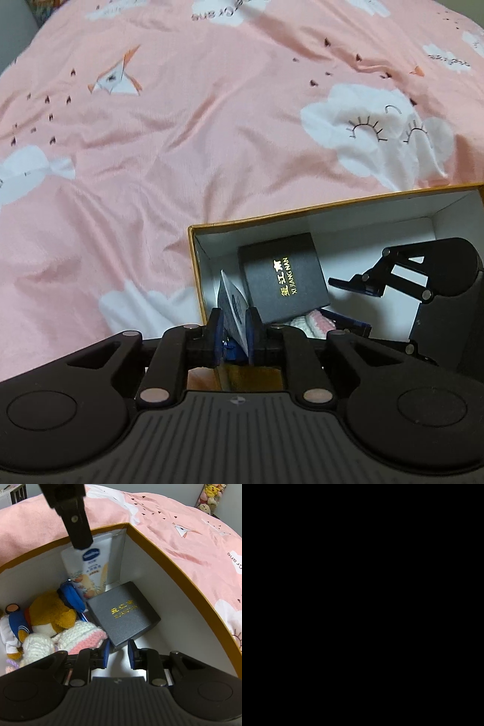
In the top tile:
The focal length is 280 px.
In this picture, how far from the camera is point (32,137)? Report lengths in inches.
11.6 inches
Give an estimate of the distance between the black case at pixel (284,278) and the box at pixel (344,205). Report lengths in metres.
0.086 metres
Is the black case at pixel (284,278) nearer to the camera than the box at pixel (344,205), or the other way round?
the box
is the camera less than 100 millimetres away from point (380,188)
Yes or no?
no
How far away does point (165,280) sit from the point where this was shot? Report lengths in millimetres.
249 millimetres
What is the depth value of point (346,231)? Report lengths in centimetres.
28.4 centimetres
